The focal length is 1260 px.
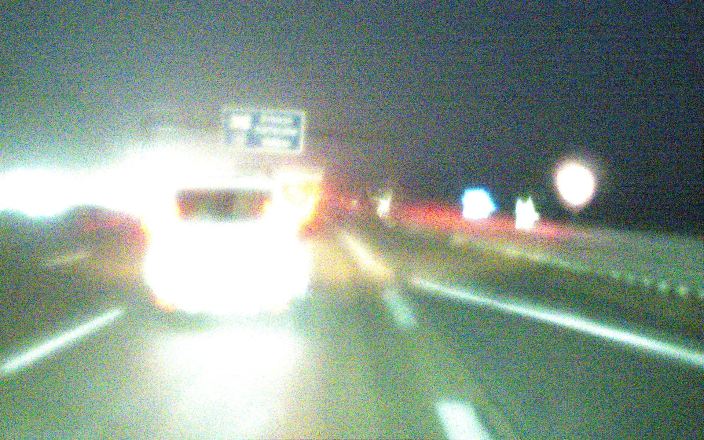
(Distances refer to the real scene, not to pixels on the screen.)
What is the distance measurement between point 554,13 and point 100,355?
21.1 meters

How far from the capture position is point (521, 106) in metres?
31.0

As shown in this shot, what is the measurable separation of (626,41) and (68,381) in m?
22.7

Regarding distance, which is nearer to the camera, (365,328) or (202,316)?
(202,316)

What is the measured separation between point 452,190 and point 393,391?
36.6 meters

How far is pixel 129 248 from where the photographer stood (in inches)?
529

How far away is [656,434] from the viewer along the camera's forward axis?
27.8ft

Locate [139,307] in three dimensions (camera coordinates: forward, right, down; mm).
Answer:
(13461, -2257, 983)

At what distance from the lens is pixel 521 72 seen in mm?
30950

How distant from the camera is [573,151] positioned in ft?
101

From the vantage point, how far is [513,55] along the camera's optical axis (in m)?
30.8

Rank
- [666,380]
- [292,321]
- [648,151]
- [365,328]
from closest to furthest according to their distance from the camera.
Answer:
[666,380] → [292,321] → [365,328] → [648,151]

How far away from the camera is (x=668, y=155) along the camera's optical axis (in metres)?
30.4

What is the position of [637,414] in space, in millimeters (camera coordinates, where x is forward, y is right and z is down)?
(9131, 2093, 1437)

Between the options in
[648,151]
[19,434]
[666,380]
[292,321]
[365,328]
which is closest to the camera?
[19,434]

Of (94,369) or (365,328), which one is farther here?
(365,328)

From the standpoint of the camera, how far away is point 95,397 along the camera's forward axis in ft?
31.5

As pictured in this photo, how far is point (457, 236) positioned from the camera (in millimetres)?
46294

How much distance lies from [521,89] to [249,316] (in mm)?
18706

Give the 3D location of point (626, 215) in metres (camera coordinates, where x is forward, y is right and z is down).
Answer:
(30.79, 6.78, -0.01)

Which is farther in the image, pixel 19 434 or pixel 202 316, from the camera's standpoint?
pixel 202 316

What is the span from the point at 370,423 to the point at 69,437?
2.02 metres

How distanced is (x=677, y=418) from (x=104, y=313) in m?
8.70
